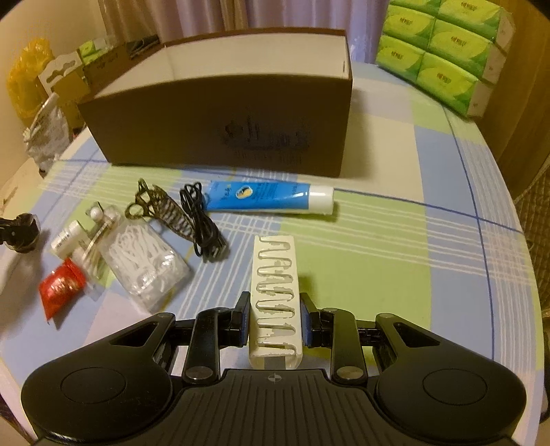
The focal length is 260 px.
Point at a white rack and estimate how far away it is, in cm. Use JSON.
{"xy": [275, 294], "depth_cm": 13.0}
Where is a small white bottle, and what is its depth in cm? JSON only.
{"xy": [67, 238], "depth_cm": 22.8}
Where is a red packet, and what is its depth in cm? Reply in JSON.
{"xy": [59, 286], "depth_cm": 19.1}
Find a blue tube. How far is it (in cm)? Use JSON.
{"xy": [271, 196], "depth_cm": 24.6}
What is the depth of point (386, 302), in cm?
19.5
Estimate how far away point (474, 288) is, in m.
0.190
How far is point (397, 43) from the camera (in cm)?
38.6
